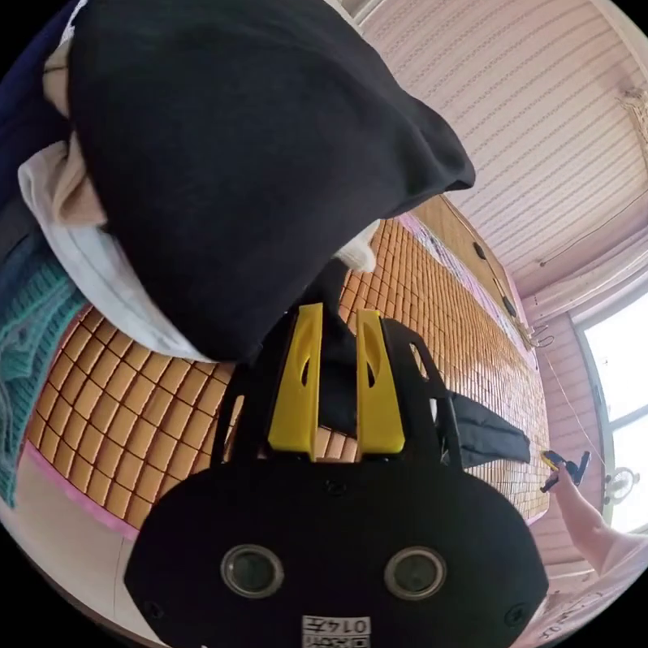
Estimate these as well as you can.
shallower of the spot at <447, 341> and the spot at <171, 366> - the spot at <171, 366>
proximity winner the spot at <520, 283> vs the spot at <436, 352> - the spot at <436, 352>
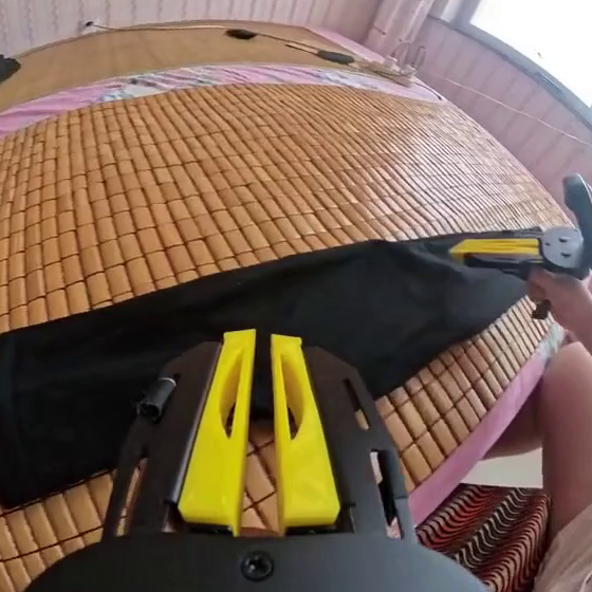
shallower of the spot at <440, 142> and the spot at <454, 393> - the spot at <454, 393>
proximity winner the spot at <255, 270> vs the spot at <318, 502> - the spot at <318, 502>
